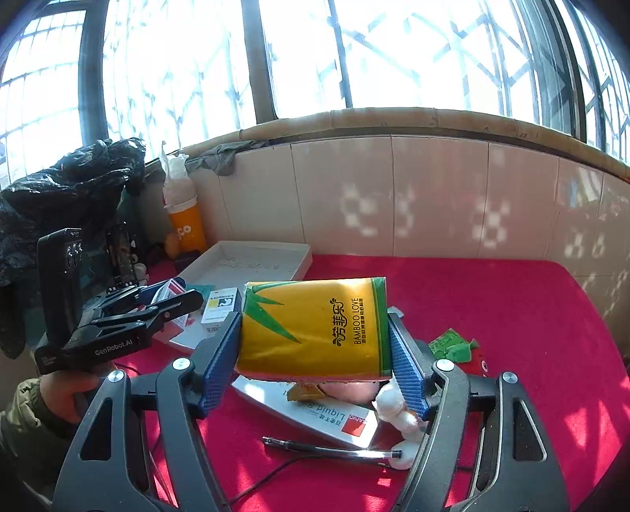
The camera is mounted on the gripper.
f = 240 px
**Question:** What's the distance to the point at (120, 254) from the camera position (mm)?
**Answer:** 483 mm

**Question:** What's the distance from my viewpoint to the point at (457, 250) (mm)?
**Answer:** 457 mm

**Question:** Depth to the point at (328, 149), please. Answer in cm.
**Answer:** 44.2 cm

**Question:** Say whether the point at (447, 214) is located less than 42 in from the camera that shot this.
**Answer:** yes

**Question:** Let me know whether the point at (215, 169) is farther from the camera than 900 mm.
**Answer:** no

